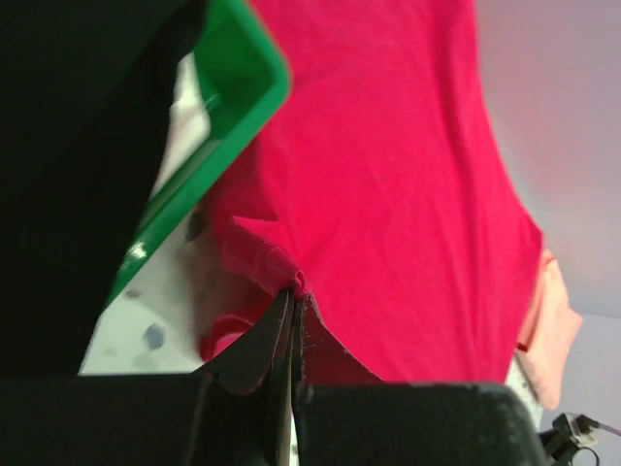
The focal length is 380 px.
Can you tell how far pixel (44, 253) is from the camera? Answer in inches. Round it. Reply in plain English.
Answer:
From the lens, pixel (44, 253) is about 5 inches away.
How distant is pixel (79, 347) from pixel (156, 297)? Answer in inches. Round it. Reply in plain English.
Answer:
Pixel (156, 297) and pixel (79, 347) sit about 4 inches from each other.
closest to cam between pixel (156, 297) and pixel (38, 72)? Reply in plain English.
Answer:
In the depth comparison of pixel (156, 297) and pixel (38, 72), the closer one is pixel (38, 72).
